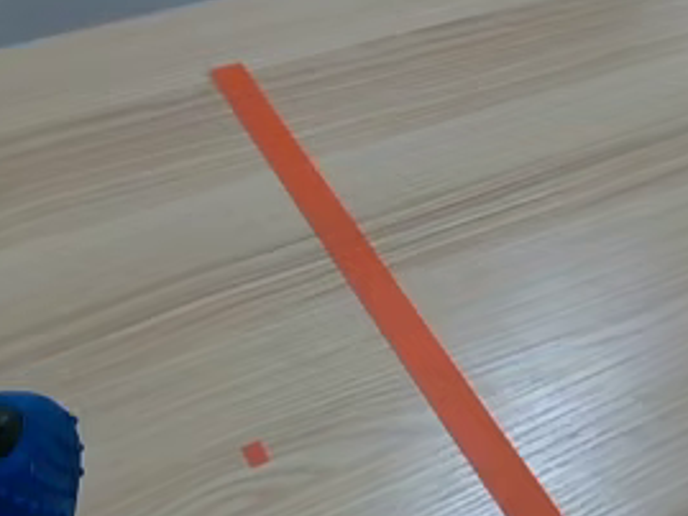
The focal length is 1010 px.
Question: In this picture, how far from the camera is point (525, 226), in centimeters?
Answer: 48.9

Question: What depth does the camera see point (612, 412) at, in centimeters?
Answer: 41.0

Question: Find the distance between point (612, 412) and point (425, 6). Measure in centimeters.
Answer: 30.5

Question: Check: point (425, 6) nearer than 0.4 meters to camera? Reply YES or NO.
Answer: NO

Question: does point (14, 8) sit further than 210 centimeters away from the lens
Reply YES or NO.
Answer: NO

